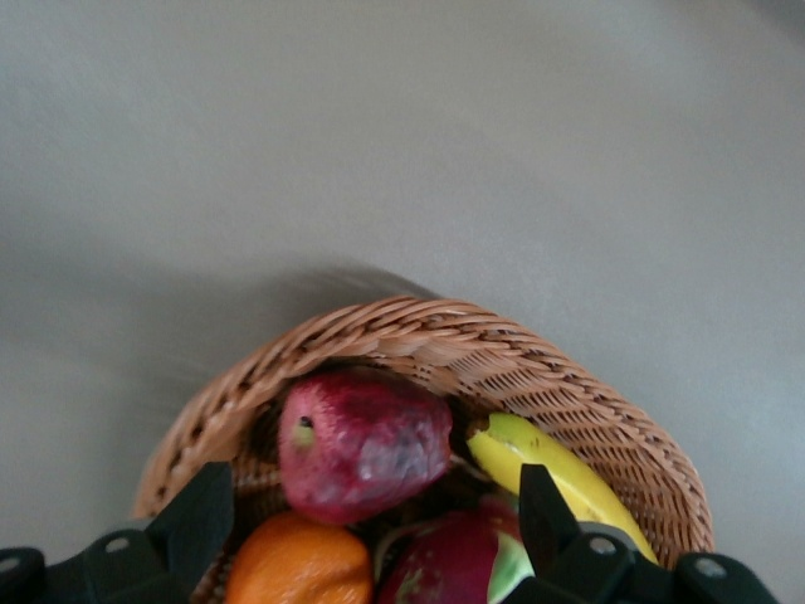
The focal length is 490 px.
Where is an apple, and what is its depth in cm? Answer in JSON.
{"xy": [362, 441], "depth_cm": 20.6}
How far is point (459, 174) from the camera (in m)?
0.276
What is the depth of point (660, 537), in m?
0.297
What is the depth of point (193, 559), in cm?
12.3
